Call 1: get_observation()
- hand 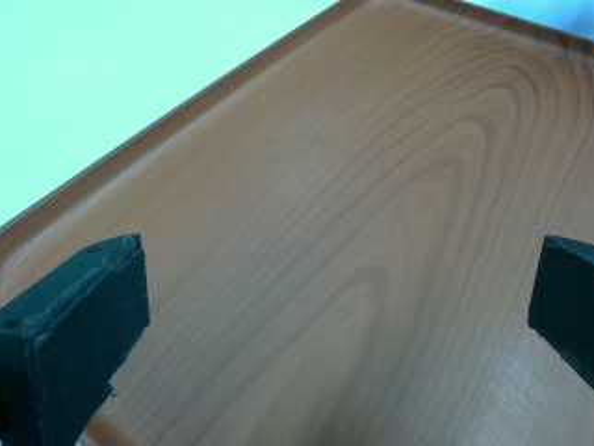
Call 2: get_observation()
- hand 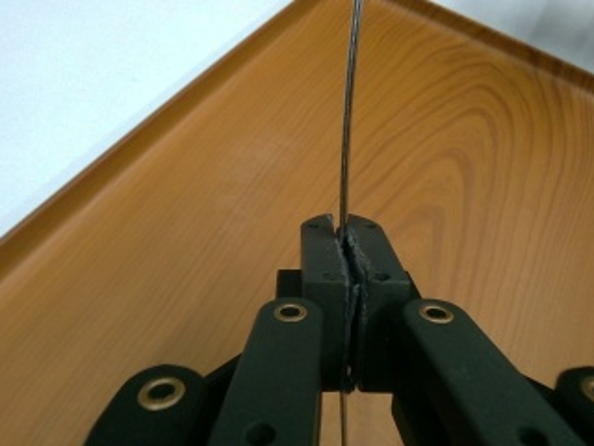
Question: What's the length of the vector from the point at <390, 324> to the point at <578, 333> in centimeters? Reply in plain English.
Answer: Just about 15.4 centimetres.

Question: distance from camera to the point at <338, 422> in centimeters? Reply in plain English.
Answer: Close to 14.8 centimetres.

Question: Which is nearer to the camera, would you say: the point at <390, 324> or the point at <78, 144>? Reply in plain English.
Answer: It's the point at <390, 324>.

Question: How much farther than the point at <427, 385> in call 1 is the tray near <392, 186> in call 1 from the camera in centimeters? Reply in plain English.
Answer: Just about 6.2 centimetres.

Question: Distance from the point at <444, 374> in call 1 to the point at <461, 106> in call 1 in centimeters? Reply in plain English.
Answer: Estimated: 17.5 centimetres.

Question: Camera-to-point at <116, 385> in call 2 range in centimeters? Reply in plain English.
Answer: It's roughly 14.7 centimetres from the lens.

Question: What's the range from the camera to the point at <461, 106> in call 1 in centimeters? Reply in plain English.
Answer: Roughly 25.6 centimetres.

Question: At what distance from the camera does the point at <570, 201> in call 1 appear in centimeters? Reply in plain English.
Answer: 20.8 centimetres.

